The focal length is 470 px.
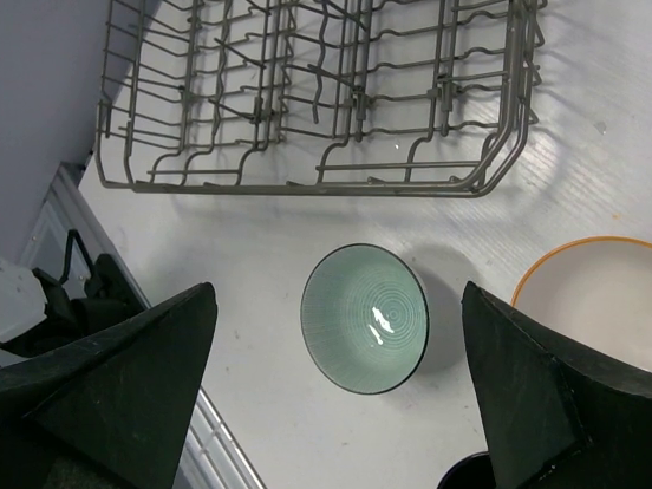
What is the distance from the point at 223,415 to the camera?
515 millimetres

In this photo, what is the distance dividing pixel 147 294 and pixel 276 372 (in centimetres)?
23.3

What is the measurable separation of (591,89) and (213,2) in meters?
0.439

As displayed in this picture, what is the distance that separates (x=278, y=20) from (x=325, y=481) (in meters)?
0.459

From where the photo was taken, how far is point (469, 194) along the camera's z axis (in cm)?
35.7

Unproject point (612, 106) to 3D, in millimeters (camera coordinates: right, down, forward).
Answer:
(198, -95, 307)

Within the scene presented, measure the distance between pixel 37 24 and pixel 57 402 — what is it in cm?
69.6

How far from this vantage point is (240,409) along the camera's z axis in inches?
19.70

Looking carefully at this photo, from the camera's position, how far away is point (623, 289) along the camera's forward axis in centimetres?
29.3

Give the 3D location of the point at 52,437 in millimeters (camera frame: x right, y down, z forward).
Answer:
(-42, 30, 73)

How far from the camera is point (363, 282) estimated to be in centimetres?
39.1

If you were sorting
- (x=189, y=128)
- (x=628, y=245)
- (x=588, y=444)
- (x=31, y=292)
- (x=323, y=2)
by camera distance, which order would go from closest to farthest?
(x=588, y=444) → (x=628, y=245) → (x=323, y=2) → (x=31, y=292) → (x=189, y=128)

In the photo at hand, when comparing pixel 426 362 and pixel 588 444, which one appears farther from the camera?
pixel 426 362

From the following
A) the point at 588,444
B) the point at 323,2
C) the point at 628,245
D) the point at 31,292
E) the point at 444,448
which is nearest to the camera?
the point at 588,444

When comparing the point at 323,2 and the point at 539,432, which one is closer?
the point at 539,432

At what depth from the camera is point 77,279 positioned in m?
0.692

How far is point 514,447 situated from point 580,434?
0.033 m

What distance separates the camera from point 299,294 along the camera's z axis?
18.16 inches

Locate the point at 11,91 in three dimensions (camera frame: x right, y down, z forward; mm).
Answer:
(-423, -206, 642)

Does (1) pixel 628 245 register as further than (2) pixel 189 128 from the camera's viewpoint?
No

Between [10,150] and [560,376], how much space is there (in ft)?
2.651

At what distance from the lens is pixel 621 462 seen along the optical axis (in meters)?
0.058

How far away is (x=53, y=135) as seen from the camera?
0.715 m
